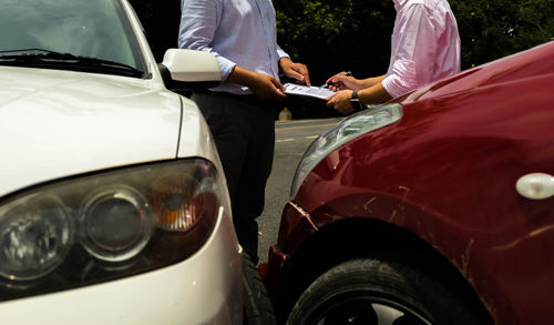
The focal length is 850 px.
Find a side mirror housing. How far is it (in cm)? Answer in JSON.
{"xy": [190, 70], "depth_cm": 328.1}
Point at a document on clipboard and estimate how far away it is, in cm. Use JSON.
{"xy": [307, 91], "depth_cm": 377.7}
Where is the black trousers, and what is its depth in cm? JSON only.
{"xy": [243, 154], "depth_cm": 383.0}
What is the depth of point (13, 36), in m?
3.201
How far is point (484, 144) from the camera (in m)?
2.592
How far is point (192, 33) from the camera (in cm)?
379.7
